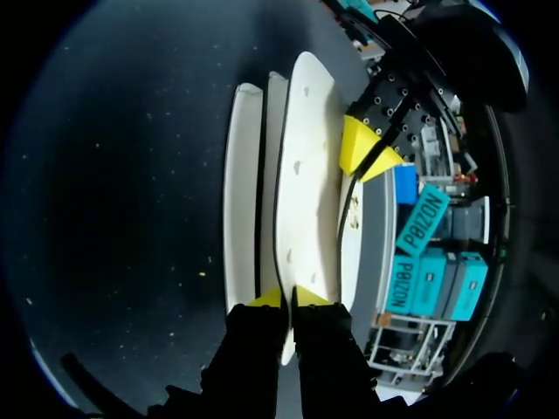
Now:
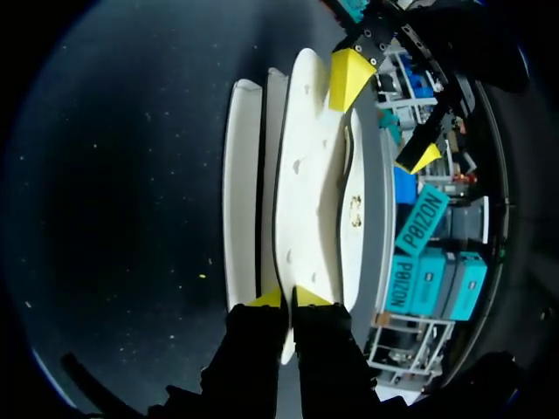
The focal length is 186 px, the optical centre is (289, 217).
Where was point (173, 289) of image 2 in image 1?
[173, 287]
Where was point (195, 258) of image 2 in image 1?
[194, 257]
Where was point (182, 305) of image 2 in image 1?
[182, 303]
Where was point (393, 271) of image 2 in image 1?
[394, 271]
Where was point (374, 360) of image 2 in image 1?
[374, 360]
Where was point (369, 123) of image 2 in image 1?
hidden
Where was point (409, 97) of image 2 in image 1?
hidden
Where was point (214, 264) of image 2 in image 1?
[214, 262]
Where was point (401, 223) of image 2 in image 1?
[402, 224]
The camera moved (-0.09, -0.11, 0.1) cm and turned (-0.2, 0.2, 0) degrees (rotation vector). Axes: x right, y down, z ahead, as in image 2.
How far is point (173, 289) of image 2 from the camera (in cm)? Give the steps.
In image 1: (173, 287)
Lens distortion: too large to triangulate
Estimated depth ~ 8.1 cm
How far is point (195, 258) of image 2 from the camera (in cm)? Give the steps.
In image 1: (194, 257)
Lens distortion: too large to triangulate
Estimated depth ~ 9.3 cm
